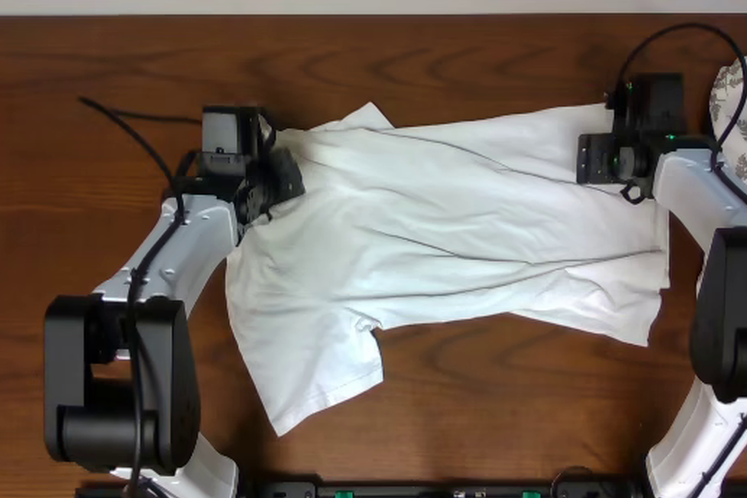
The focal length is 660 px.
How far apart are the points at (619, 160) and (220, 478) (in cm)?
58.5
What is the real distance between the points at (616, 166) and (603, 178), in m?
0.042
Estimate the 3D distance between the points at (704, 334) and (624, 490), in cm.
27.3
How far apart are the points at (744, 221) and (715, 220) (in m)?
0.033
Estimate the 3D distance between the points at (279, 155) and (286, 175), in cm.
2.6
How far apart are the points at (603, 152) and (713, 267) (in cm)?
37.7
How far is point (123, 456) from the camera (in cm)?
46.5
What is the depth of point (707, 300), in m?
0.528
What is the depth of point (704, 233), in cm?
58.6
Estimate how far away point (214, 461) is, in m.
0.644
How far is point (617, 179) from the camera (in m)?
0.871
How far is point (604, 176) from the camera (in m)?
0.871
